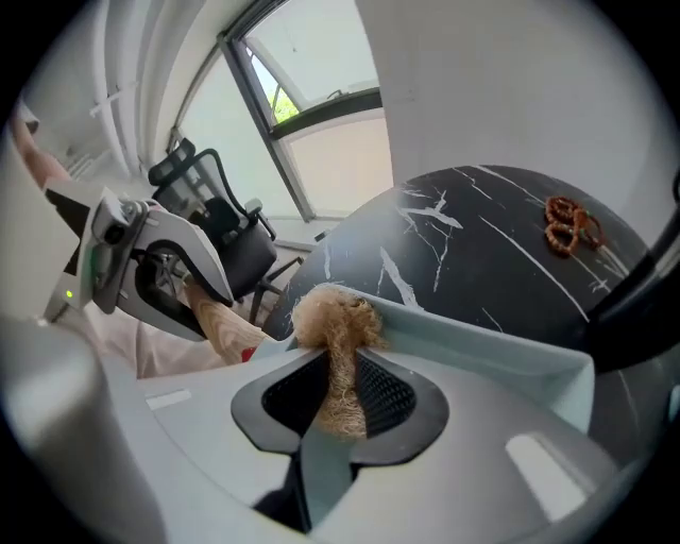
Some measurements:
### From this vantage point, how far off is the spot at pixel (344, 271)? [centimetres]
17.4

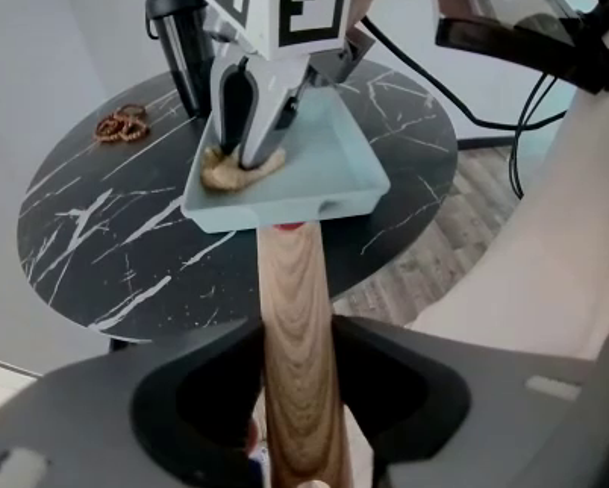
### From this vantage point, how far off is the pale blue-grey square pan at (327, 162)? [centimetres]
22.6

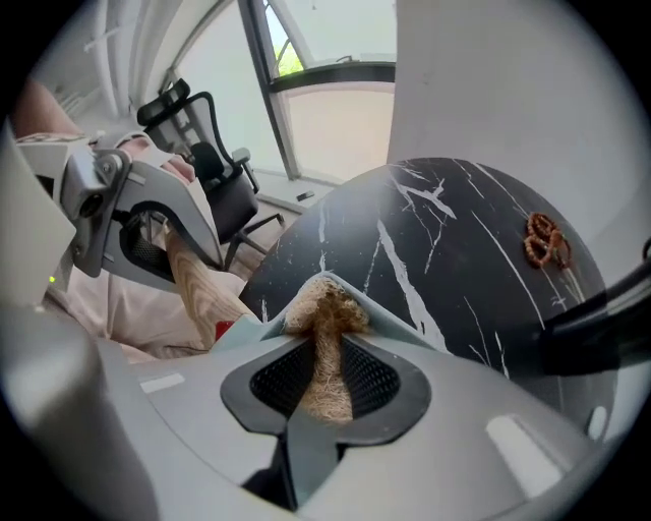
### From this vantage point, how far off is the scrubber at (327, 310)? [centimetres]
10.4

